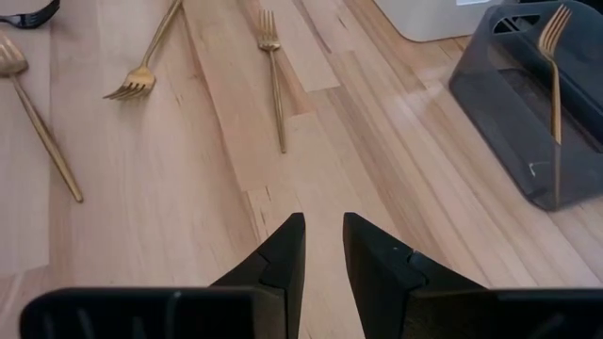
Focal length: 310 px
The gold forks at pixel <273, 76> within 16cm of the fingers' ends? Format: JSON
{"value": false}
